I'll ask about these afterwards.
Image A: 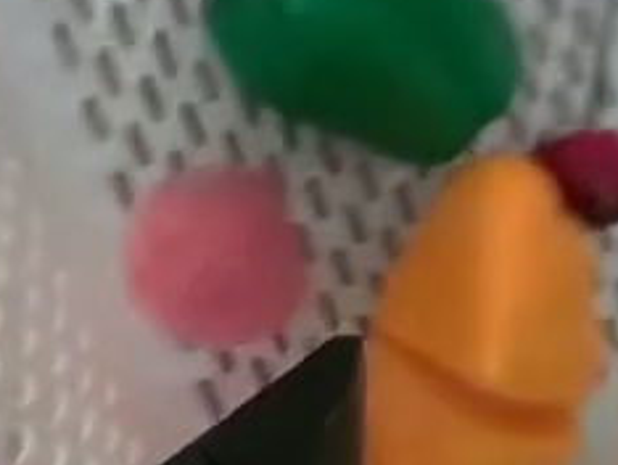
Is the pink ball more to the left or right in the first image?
left
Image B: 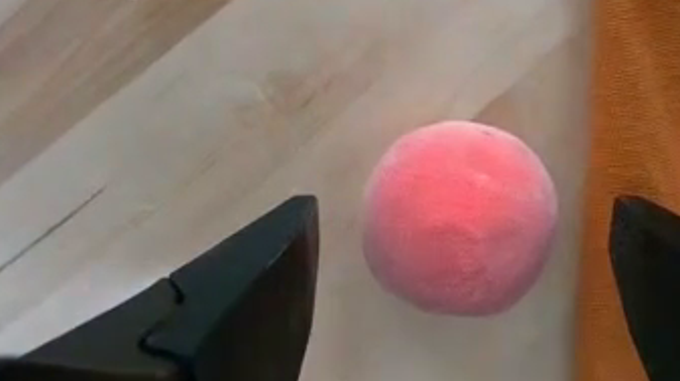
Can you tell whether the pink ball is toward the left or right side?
right
